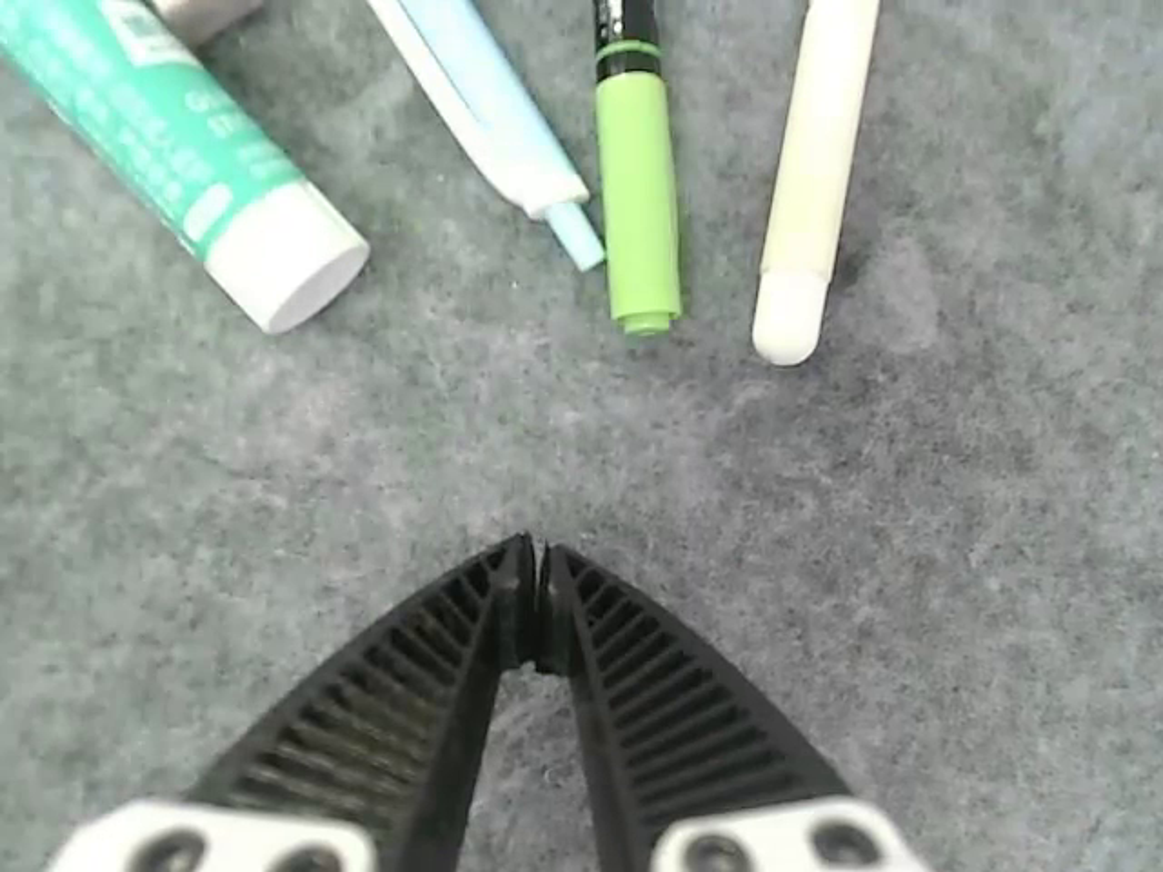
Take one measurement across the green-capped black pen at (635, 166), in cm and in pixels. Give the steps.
Real size ≈ 1.2 cm
Endpoints: (600, 169), (672, 163)
Size in the image = sqrt((672 - 600)^2 + (169 - 163)^2) = 72 px
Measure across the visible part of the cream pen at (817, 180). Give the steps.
Real size ≈ 1.2 cm
Endpoints: (777, 174), (847, 186)
Size in the image = sqrt((847 - 777)^2 + (186 - 174)^2) = 71 px
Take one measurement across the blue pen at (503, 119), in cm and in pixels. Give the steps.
Real size ≈ 1.4 cm
Endpoints: (461, 146), (534, 101)
Size in the image = sqrt((534 - 461)^2 + (146 - 101)^2) = 86 px
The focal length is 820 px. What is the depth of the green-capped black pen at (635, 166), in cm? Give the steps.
Depth = focal length * real size / size in the image = 820 * 1.2 / 72 = 13.7 cm
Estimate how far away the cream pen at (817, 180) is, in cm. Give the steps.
Depth = focal length * real size / size in the image = 820 * 1.2 / 71 = 13.9 cm
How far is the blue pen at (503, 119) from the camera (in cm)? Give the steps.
Depth = focal length * real size / size in the image = 820 * 1.4 / 86 = 13.3 cm
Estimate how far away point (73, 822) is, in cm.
12.1
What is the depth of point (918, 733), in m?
0.14
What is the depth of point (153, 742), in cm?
12.3
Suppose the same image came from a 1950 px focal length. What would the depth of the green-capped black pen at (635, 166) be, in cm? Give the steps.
Depth = focal length * real size / size in the image = 1950 * 1.2 / 72 = 32.5 cm
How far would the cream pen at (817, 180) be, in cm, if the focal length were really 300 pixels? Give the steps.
Depth = focal length * real size / size in the image = 300 * 1.2 / 71 = 5.1 cm
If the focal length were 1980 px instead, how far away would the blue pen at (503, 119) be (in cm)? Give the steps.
Depth = focal length * real size / size in the image = 1980 * 1.4 / 86 = 32.2 cm
